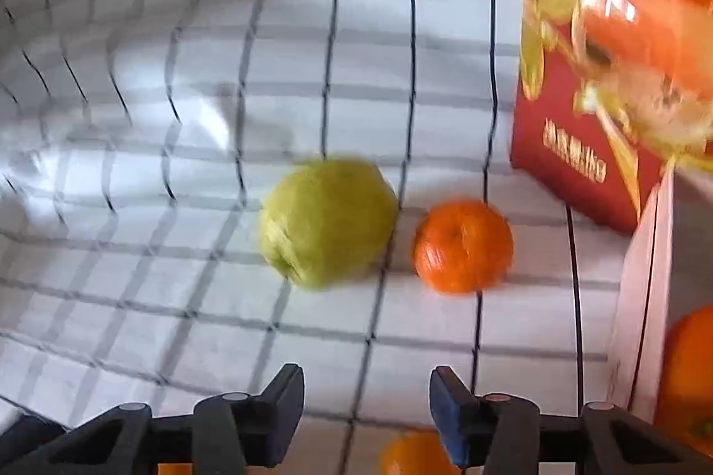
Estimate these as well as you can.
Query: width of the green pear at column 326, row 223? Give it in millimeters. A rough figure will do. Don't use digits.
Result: sixty-five millimetres
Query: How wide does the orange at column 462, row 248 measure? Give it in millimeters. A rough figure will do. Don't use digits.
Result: forty-four millimetres
